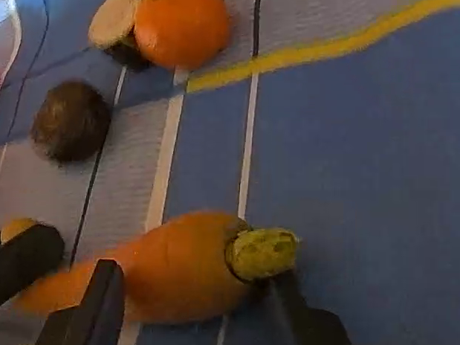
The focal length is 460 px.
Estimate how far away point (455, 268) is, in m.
0.09
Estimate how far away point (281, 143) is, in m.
0.14
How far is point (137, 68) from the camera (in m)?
0.21
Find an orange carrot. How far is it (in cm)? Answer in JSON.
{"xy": [170, 269], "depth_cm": 11.7}
